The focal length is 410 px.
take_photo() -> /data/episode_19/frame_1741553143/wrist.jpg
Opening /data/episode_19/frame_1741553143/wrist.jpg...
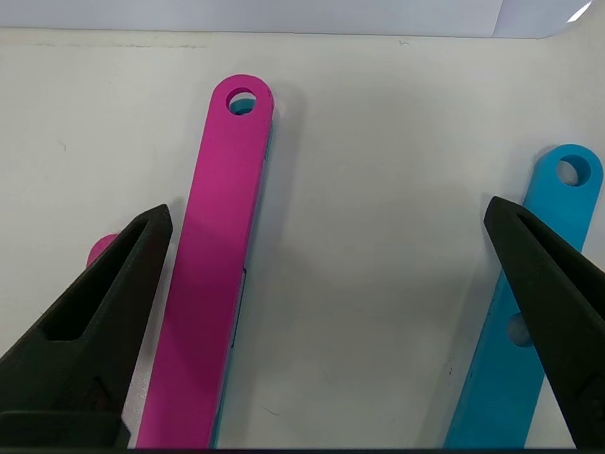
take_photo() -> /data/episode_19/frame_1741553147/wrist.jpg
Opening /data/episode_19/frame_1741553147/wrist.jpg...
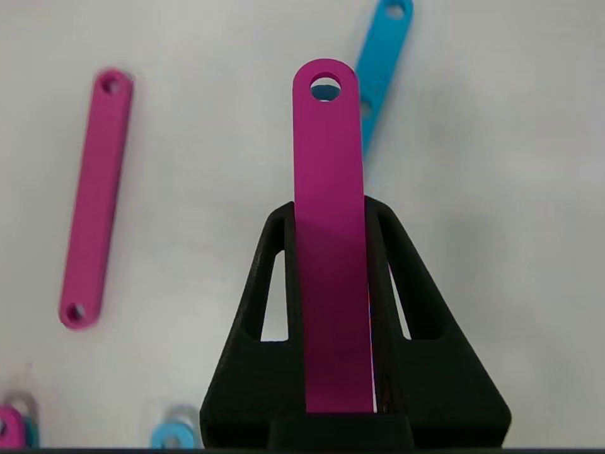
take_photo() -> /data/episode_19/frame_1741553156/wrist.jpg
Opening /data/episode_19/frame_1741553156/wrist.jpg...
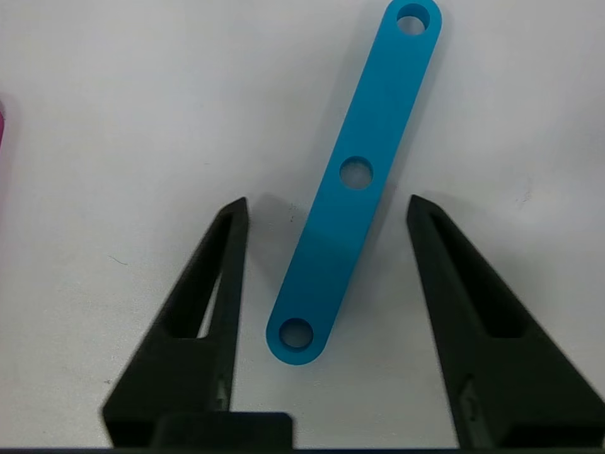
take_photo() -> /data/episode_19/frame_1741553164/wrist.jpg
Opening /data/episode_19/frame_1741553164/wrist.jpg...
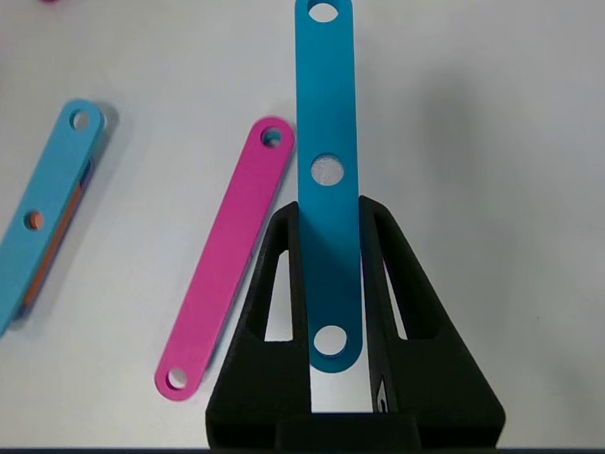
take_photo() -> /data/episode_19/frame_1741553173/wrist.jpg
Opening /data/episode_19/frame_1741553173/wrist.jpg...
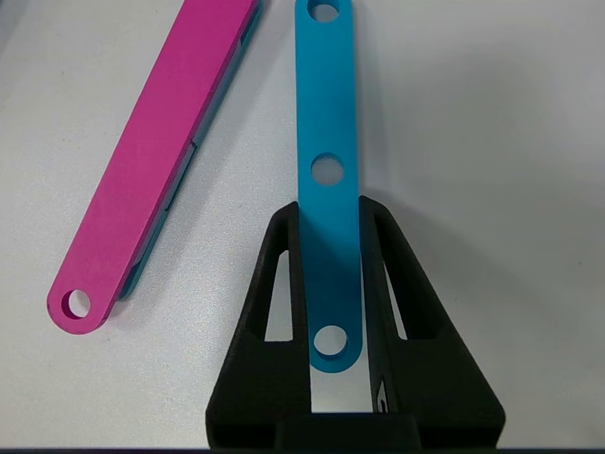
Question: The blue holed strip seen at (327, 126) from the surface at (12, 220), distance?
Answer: 11.3 centimeters

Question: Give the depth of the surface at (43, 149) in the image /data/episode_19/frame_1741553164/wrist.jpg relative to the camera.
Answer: 19.7 centimeters

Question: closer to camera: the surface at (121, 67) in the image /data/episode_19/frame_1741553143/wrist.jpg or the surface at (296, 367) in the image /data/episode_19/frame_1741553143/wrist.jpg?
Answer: The surface at (296, 367) in the image /data/episode_19/frame_1741553143/wrist.jpg

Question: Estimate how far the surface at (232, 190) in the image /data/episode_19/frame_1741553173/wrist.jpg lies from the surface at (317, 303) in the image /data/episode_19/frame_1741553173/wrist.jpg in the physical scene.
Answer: 4.7 centimeters

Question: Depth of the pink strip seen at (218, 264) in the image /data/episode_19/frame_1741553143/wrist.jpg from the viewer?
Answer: 12.2 centimeters

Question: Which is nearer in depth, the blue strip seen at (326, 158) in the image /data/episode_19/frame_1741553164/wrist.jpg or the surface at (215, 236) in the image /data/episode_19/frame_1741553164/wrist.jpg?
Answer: The blue strip seen at (326, 158) in the image /data/episode_19/frame_1741553164/wrist.jpg

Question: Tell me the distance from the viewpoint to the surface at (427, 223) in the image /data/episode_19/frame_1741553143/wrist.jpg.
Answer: 13.4 centimeters

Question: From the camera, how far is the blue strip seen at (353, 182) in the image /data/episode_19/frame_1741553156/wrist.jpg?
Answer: 12.8 centimeters

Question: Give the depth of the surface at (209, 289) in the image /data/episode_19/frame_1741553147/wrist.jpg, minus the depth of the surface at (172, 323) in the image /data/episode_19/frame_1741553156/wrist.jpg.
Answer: 10.1 centimeters

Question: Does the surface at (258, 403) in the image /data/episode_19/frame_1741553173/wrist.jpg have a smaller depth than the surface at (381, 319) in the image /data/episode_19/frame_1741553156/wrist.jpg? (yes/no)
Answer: Yes

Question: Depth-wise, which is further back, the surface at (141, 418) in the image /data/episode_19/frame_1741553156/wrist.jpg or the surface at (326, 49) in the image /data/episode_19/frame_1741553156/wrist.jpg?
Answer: The surface at (326, 49) in the image /data/episode_19/frame_1741553156/wrist.jpg

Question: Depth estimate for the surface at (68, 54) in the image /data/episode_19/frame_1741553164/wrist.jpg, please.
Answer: 19.9 centimeters

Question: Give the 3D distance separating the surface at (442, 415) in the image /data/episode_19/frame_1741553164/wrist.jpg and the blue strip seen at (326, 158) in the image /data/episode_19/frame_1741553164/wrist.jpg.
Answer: 7.8 centimeters

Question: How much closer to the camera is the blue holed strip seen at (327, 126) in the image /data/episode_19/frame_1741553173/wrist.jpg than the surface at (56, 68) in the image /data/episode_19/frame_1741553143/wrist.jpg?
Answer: 2.6 centimeters

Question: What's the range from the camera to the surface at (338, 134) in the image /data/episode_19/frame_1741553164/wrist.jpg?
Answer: 12.4 centimeters

